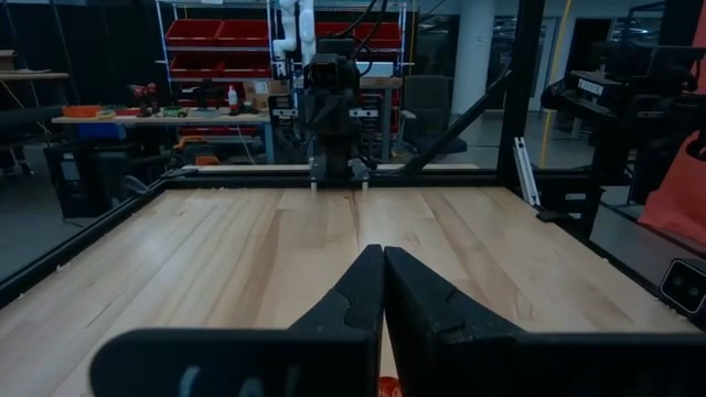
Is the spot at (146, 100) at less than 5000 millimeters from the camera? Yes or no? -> Yes.
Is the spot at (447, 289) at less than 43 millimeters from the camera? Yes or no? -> No.
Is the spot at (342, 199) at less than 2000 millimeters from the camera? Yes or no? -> Yes.
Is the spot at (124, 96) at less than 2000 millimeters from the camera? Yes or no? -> No.
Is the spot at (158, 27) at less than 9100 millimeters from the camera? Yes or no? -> Yes.
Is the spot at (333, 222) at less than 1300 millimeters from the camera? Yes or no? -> Yes.
